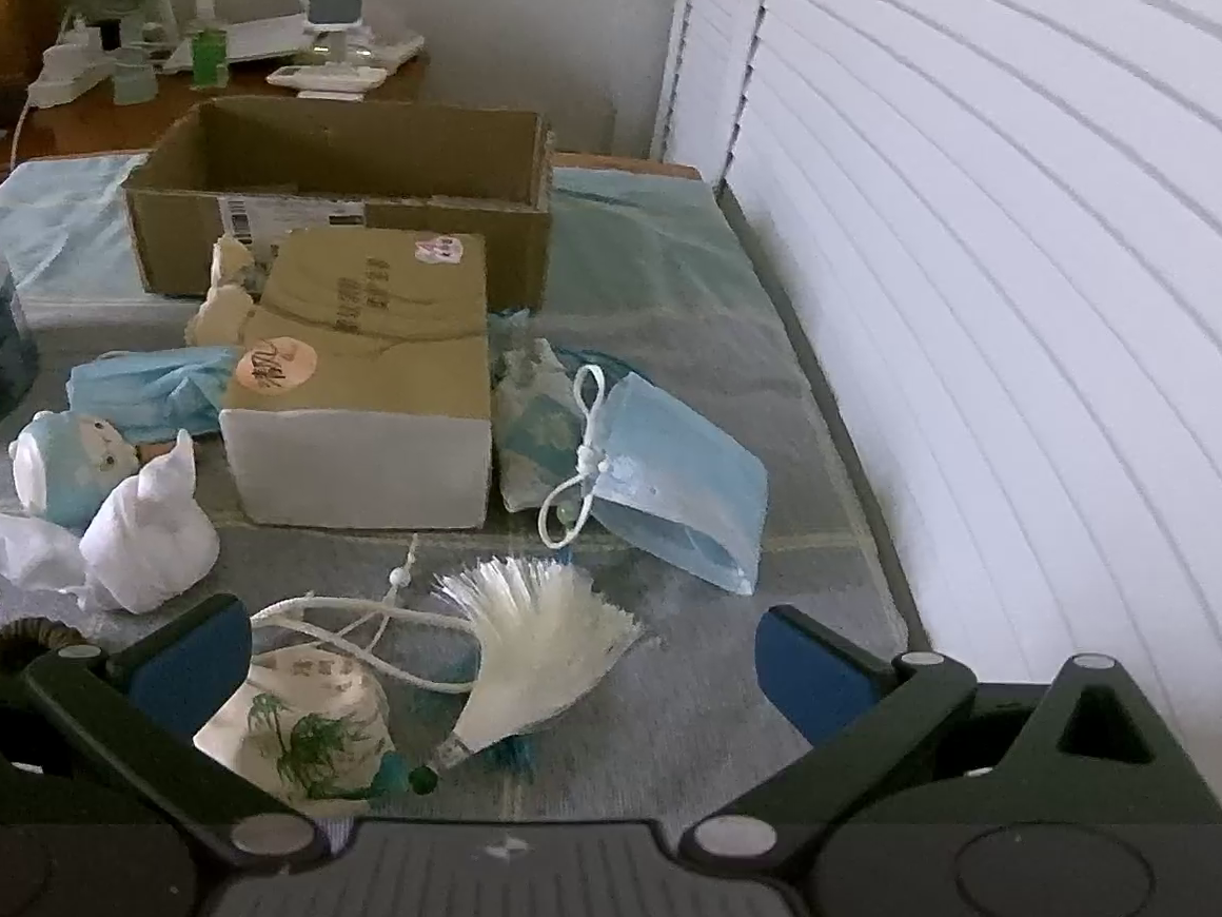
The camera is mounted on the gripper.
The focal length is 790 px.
- The arm must reach the blue mask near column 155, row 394, starting from the white tassel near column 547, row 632; which direction across the image is that, left or right?
- left
- To drag a cursor across this photo from the blue mask to the white tassel, which way would you move the mouse, left or right?
- right
- If you guide a person facing the camera toward the cardboard box near column 354, row 418 by clock directions, with 12 straight ahead, is it closer to 3 o'clock or 9 o'clock?
- 3 o'clock
